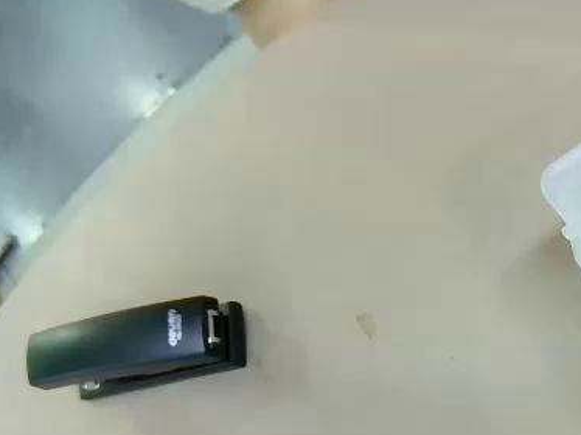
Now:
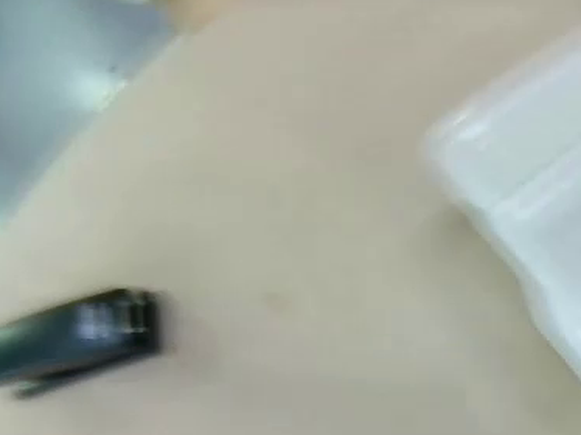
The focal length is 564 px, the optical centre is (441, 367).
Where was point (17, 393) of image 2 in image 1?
[84, 395]
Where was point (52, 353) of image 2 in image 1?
[129, 356]
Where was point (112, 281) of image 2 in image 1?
[188, 290]
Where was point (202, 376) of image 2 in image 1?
[286, 392]
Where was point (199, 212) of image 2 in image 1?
[290, 225]
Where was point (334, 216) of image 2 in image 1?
[433, 241]
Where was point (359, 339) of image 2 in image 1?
[453, 367]
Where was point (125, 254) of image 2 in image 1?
[208, 261]
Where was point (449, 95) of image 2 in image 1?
[552, 128]
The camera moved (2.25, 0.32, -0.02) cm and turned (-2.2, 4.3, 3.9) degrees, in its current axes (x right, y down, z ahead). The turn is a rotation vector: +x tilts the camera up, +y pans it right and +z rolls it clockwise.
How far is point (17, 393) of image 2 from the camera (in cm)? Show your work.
Match in image 1: (84, 395)
Lens distortion: too large to triangulate
Estimated depth ≈ 27.5 cm
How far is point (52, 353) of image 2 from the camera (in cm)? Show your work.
Match in image 1: (129, 356)
Lens distortion: too large to triangulate
Estimated depth ≈ 22.4 cm
